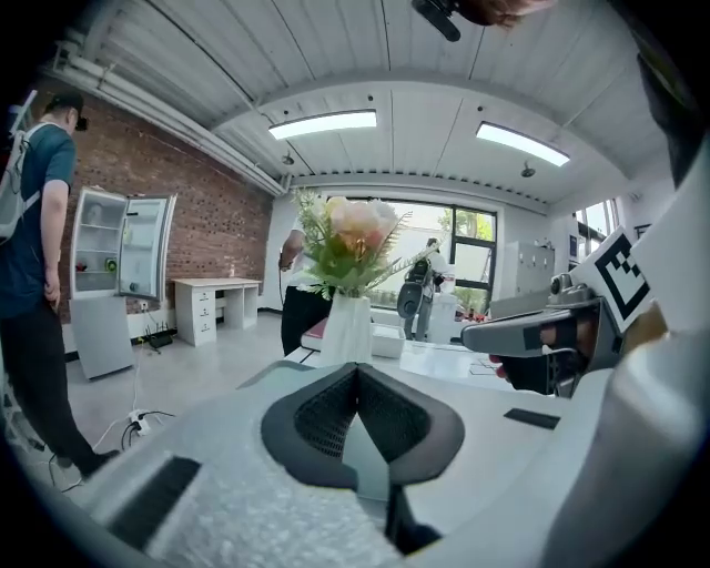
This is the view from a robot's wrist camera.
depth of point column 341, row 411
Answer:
Depth: 0.08m.
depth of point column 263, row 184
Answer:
Depth: 2.60m.
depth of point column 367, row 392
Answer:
Depth: 0.09m.
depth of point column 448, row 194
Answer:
Depth: 2.68m.
